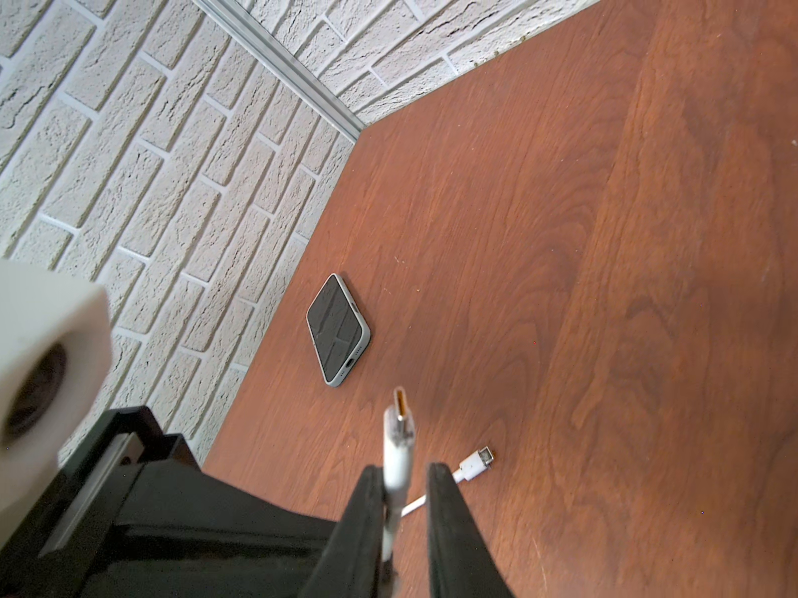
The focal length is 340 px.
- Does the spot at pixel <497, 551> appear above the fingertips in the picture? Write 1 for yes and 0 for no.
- 0
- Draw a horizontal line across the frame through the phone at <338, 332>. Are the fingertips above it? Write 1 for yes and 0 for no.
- 0
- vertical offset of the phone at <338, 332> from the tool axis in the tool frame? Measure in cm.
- 12.7 centimetres down
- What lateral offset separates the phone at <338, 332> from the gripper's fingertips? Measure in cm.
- 8.5 centimetres to the left
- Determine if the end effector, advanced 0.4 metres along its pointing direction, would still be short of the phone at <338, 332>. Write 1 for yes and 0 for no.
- 0
